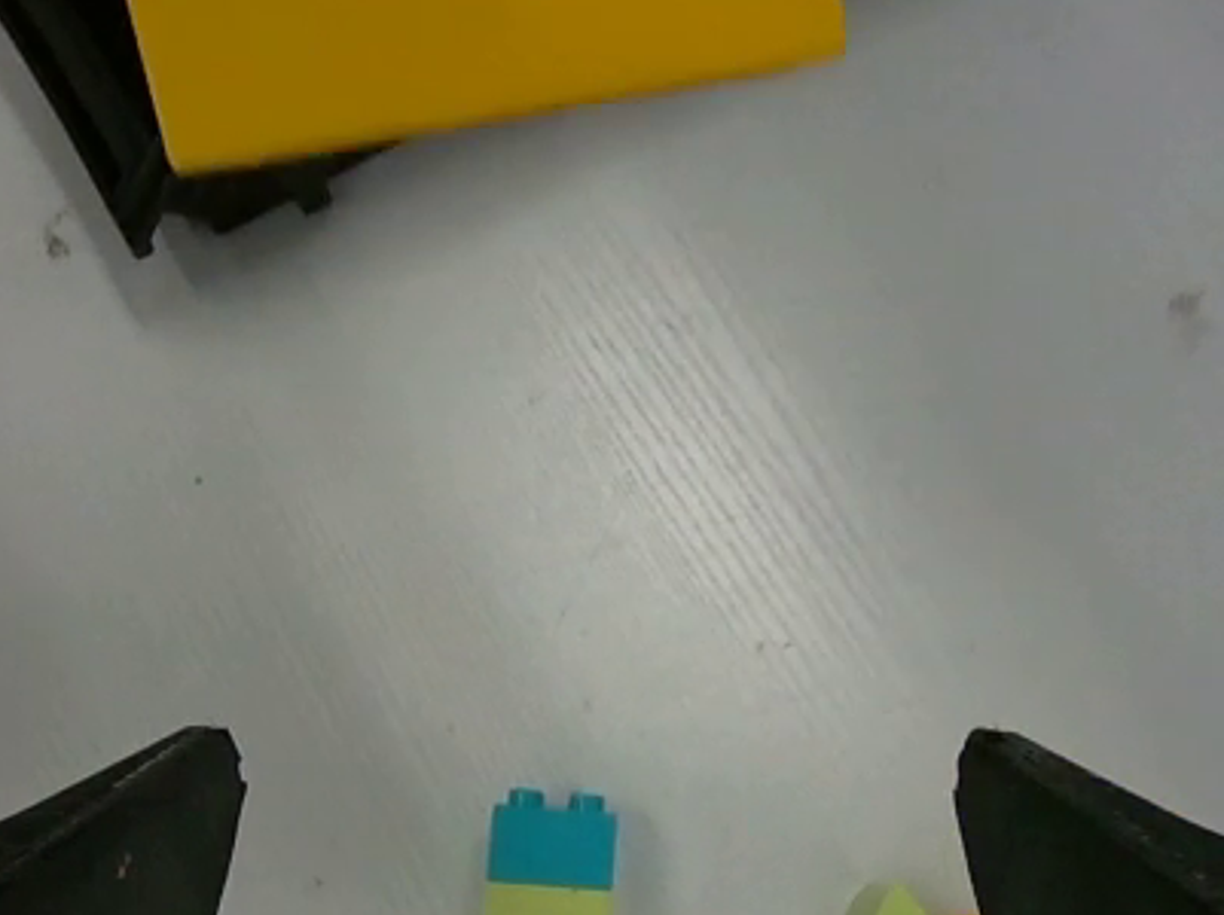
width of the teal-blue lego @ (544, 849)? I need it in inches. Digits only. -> 0.7
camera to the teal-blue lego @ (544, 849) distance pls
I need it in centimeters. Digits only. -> 29.9
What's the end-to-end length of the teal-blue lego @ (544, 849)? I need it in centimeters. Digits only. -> 3.0
